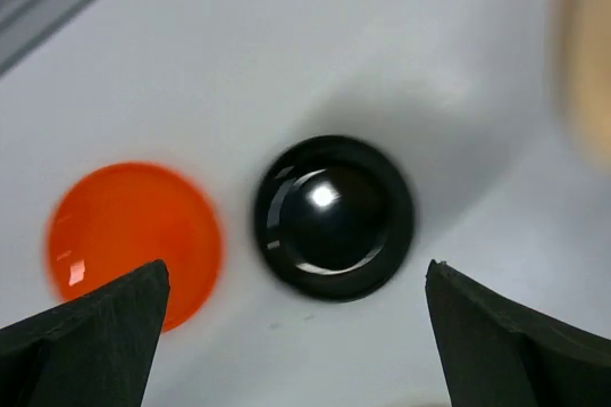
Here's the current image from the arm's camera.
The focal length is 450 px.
[request] For a robot that picked up the orange plate near <130, 234>, which way would it carry it to reach the black plate near <335, 217>, left or right in the frame?
[reply] right
[request] Would the fingertips stop short of the orange plate near <130, 234> with the gripper advancing 6.7 cm?
[reply] Yes
[request] Does forward motion of 10 cm put the gripper's fingertips on the far side of the point level with the black plate near <335, 217>?
[reply] No
